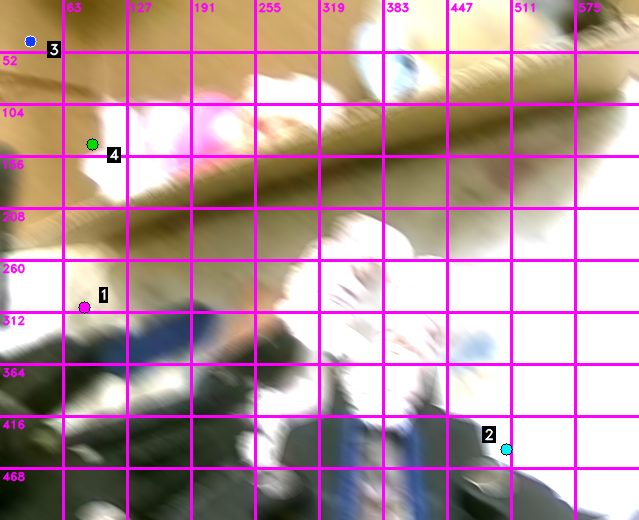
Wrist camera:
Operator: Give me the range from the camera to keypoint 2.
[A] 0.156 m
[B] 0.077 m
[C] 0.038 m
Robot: [A] 0.156 m
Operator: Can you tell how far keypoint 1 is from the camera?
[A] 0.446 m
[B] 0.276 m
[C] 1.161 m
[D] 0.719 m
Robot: [B] 0.276 m
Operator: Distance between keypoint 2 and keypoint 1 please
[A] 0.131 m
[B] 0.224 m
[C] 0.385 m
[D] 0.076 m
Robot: [B] 0.224 m
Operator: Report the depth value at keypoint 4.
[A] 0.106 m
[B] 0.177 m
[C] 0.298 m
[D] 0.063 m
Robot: [C] 0.298 m
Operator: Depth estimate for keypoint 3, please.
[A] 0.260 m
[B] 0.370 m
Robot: [A] 0.260 m
